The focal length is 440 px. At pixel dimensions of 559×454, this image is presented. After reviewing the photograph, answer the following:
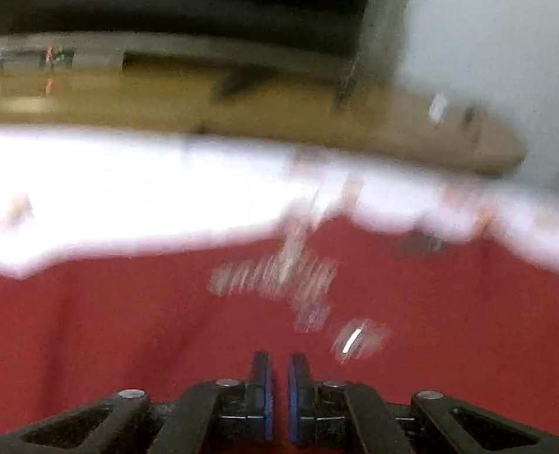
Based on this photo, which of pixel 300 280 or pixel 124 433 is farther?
pixel 300 280

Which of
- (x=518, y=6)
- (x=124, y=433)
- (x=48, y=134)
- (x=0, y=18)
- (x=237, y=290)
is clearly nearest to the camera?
(x=124, y=433)

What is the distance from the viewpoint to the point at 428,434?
80mm

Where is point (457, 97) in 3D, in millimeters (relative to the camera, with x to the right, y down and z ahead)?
(425, -316, 954)

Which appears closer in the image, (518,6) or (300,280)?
(300,280)

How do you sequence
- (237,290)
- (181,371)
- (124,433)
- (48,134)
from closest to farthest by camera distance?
(124,433) < (181,371) < (237,290) < (48,134)

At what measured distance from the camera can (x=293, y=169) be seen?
0.295 metres

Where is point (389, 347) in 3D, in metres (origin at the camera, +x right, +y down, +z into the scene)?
(0.048, 0.052, 0.180)

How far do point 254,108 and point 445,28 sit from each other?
2.031 ft

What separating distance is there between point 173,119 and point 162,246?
408mm

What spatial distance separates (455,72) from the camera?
1005 millimetres

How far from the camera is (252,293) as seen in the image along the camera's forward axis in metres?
0.192

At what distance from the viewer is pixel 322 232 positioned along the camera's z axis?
24.1 centimetres

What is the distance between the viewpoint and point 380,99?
789mm

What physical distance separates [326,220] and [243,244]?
5.6 centimetres

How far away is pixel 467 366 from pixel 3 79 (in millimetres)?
797

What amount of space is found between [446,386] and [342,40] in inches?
26.31

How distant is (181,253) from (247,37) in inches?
23.27

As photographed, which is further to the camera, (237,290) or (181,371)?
(237,290)

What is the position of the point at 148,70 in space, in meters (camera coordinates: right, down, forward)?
(-0.229, -0.277, 0.709)

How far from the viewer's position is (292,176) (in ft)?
0.945

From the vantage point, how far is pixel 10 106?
0.548 meters

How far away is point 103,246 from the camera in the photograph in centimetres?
19.7
